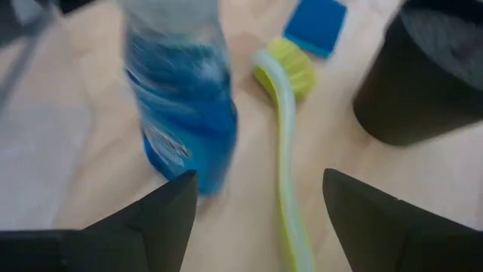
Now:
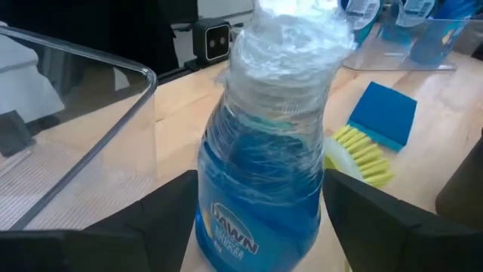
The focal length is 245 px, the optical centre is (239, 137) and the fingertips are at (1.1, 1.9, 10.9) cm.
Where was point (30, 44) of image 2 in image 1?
out of view
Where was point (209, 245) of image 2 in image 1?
[159, 161]
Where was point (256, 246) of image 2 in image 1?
[188, 150]
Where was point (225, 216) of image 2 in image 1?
[160, 131]
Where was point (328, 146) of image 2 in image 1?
[260, 58]
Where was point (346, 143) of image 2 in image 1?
[277, 54]
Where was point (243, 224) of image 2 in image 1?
[173, 134]
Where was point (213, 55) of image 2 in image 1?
out of view
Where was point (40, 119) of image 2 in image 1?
out of view
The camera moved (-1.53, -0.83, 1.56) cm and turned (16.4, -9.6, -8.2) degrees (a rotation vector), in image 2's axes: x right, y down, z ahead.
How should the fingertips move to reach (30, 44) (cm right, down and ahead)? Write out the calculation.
Same point in image 1: out of view, so can't triangulate
Estimated depth ~ 15.9 cm
Right of the camera ~ -13.7 cm
Down from the camera ~ -6.1 cm
Offset = (right, down, depth) - fingertips = (-13.7, -6.1, 15.9) - (1.1, 1.9, 10.9) = (-14.8, -8.0, 5.0) cm
Would closing now pinch that exact spot? no
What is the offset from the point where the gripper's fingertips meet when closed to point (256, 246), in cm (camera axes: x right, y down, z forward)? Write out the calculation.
Same point in image 1: (188, 150)
Lens distortion: small
With the camera's turn undone = (188, 150) rotated by (-16.4, 9.6, 8.2) degrees = (222, 217)
Shift in x = 222 - 256 = -34 px
Pixels from centre = 222 - 239 = -17 px
Depth = (focal length * move right - pixels from centre * move ahead) / shift = (245 * (-1.53) - (-17) * 1.56) / (-34) = (-374.85 - (-26.52)) / (-34) = -348.33 / (-34) = 10.2 cm
Right of the camera = (x - centre x) * depth / focal length = (256 - 239) * 10.2 / 245 = 0.7 cm
Down from the camera = (y - centre y) * depth / focal length = (246 - 137) * 10.2 / 245 = 4.5 cm
Offset = (right, down, depth) - fingertips = (0.7, 4.5, 10.2) - (1.1, 1.9, 10.9) = (-0.4, 2.6, -0.7) cm
Would closing now pinch that exact spot? no
